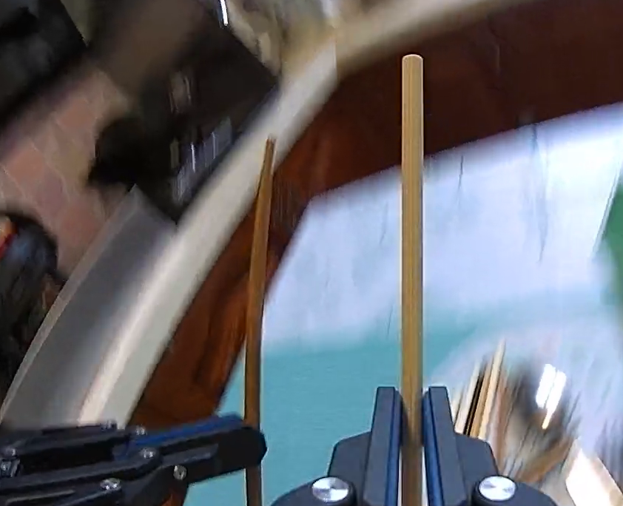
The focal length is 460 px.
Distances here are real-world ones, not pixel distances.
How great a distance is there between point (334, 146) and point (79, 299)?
0.558 metres

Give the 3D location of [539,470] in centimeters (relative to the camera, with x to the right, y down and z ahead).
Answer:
(12.6, 12.6, 21.4)

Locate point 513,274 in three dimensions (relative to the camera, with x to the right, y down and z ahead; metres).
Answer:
(0.158, 0.016, 0.332)

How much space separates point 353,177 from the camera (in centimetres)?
90.7

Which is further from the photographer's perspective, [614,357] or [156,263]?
[156,263]

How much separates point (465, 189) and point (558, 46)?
545 mm

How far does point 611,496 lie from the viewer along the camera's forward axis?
6.88 inches

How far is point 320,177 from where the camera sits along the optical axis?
82.6cm

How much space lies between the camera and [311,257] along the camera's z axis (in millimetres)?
555

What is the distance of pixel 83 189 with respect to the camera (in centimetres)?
100.5

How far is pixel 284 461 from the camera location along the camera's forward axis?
0.352m

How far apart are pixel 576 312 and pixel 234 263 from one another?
0.469 metres

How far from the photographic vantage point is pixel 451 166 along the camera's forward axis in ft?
1.636

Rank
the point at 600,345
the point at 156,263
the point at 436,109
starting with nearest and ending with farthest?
the point at 600,345 < the point at 156,263 < the point at 436,109

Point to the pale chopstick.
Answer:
(412, 245)

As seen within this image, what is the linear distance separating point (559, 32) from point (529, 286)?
0.681 metres

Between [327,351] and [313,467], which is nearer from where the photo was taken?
[313,467]

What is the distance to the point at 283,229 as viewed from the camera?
2.398ft
